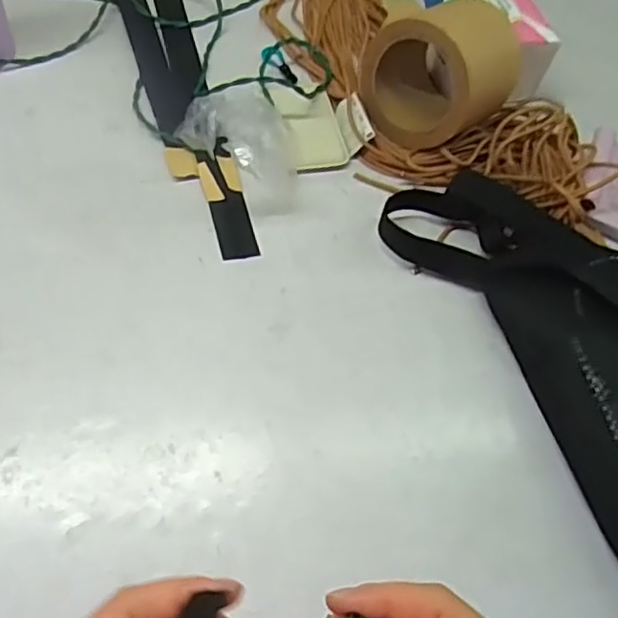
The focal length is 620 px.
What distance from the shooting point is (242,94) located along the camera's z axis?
1.745 feet

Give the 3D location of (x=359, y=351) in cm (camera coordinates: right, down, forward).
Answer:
(3.5, 3.0, 45.3)

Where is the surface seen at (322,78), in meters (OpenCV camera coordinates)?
(0.011, -0.218, 0.596)

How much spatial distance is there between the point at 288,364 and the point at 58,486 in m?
0.17

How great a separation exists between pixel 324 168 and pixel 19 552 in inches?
14.95

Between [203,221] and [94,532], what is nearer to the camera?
[94,532]

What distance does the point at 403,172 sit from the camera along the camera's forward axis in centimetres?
54.4

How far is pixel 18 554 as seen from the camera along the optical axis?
1.157ft

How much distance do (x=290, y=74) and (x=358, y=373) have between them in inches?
12.52

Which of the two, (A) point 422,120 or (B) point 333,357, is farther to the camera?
(A) point 422,120

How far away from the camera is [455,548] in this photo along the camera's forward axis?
1.319ft

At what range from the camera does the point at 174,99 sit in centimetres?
56.4

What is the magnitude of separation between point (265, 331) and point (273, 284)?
4.3cm

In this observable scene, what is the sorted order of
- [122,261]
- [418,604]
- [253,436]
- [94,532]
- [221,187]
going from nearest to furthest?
[418,604], [94,532], [253,436], [122,261], [221,187]

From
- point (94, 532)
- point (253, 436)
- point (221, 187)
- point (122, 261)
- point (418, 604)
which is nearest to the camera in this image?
point (418, 604)

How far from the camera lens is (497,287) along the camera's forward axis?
1.620 ft

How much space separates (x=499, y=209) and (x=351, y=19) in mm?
280

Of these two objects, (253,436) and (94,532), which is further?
(253,436)

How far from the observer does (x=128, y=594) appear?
23.5 cm

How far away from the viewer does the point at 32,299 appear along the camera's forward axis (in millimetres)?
435

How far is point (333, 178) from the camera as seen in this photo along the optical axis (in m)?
0.55

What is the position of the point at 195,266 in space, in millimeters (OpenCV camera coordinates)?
(-89, -33, 478)

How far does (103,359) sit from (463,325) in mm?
266
